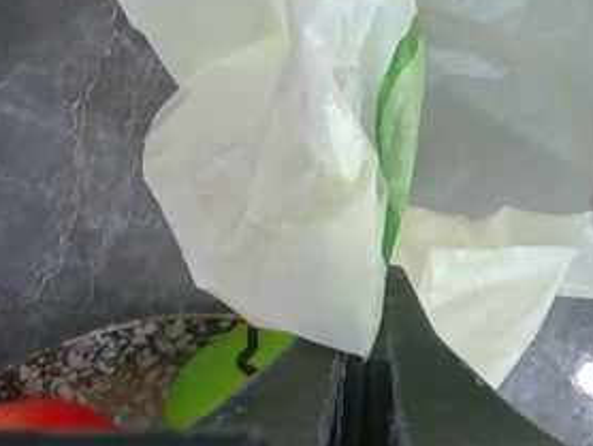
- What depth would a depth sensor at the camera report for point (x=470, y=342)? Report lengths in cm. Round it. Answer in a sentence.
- The camera is 18 cm from point (x=470, y=342).
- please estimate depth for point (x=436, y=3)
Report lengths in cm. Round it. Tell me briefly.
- 35 cm or so.
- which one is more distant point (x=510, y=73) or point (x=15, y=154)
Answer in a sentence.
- That's point (x=510, y=73).
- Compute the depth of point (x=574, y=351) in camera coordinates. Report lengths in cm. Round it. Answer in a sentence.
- I'd say 38 cm.
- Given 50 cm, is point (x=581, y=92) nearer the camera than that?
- yes
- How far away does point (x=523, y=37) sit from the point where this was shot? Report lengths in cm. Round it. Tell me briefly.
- 37 cm or so.
